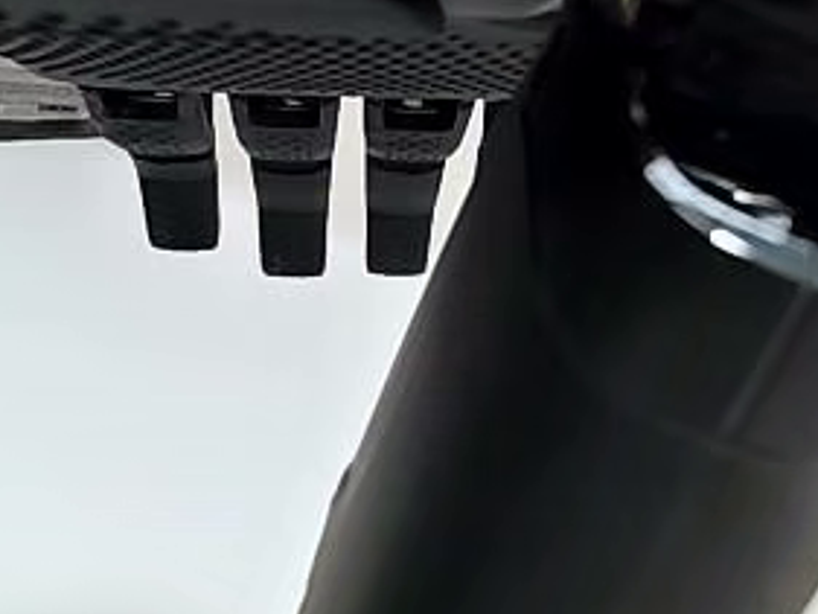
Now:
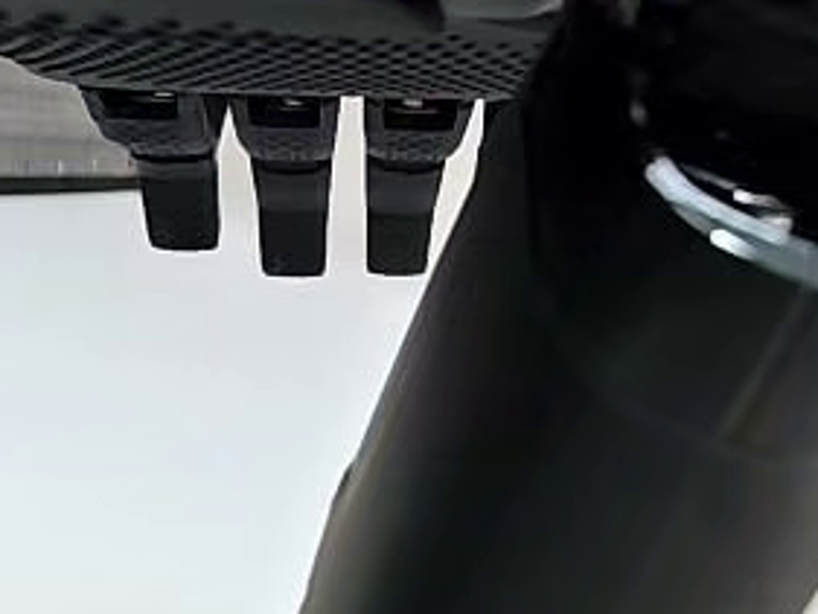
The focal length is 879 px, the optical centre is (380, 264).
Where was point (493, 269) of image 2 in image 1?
on the gripper
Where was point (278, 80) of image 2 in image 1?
on the gripper
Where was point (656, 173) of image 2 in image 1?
on the gripper
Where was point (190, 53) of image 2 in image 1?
on the gripper
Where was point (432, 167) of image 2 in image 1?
on the gripper
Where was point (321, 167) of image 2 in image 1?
on the gripper
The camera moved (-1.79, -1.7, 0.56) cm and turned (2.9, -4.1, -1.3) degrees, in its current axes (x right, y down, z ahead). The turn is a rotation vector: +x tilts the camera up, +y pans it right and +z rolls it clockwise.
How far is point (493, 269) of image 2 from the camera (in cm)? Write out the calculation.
Match in image 1: it moves with the camera, so can't triangulate
Estimated depth ≈ 7.3 cm
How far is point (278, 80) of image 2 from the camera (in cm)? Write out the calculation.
Match in image 1: it moves with the camera, so can't triangulate
Estimated depth ≈ 10.1 cm
